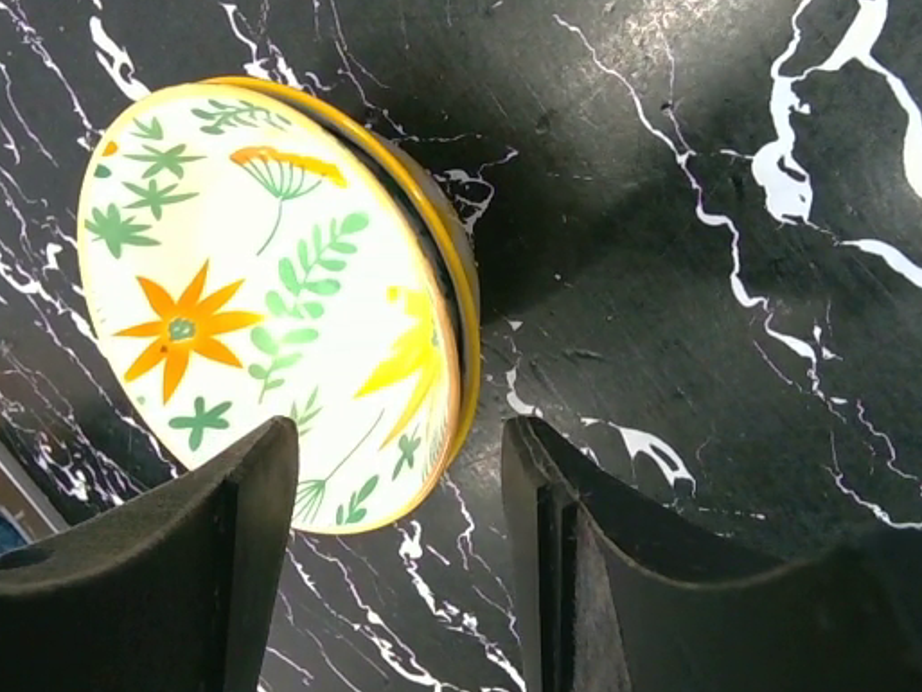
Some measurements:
### What is the distance between the camera and the bowl at (263,281)? I need it in cm. Use a full sentence.
The distance between the lens and the bowl at (263,281) is 23.2 cm.

### pointing line of jaws within 3.5 cm of the bowl at (263,281)
(Y/N)
N

